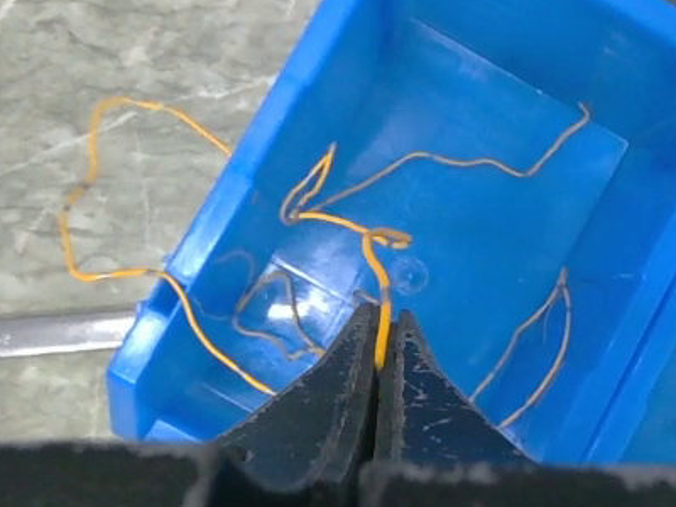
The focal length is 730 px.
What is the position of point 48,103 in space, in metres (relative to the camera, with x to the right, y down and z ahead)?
(-0.143, -0.075, 0.379)

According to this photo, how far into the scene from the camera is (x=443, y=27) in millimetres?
342

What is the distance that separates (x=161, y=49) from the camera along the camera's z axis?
0.38 m

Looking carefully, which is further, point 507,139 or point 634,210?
point 507,139

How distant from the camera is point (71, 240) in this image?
375mm

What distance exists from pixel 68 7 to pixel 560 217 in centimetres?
26.7

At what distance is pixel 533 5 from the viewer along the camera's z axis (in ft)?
0.90

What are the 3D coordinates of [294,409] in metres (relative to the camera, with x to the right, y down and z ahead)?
(-0.005, 0.020, 0.093)

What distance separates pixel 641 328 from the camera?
236mm

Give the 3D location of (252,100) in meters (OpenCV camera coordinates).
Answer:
(-0.041, -0.076, 0.370)

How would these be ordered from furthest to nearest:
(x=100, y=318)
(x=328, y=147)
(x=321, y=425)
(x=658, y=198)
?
(x=100, y=318), (x=328, y=147), (x=658, y=198), (x=321, y=425)

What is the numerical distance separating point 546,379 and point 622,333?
0.05m

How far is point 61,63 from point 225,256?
0.583ft

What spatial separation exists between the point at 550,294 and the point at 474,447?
0.28 meters

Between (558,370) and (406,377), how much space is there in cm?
18.9

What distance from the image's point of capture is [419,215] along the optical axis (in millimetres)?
352

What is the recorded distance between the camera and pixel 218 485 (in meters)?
0.04

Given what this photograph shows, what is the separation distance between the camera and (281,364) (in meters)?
0.35

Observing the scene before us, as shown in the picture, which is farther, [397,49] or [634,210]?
[397,49]

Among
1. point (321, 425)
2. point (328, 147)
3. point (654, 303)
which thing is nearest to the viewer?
point (321, 425)

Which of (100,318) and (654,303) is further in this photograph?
(100,318)

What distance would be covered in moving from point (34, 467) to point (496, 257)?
326 mm

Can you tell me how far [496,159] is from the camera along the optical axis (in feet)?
1.15
